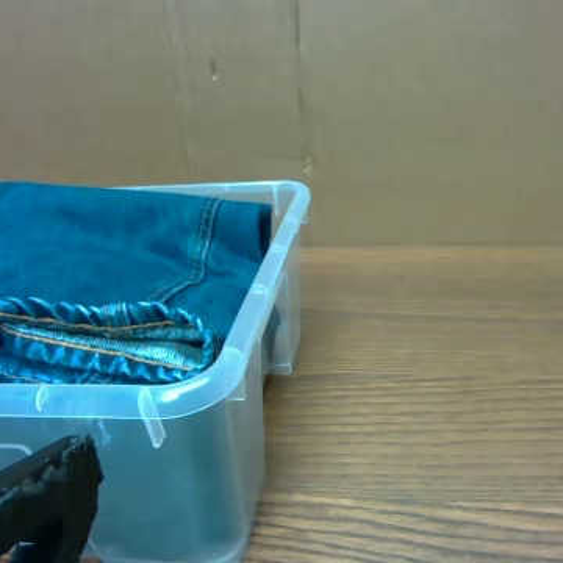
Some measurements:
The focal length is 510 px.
Input: In image terms, is the jeans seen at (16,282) left of the end effector?
Output: Yes.
Input: What's the approach-axis offset to the jeans from the fingertips (inches)?
Output: Looks like 7.6 in.
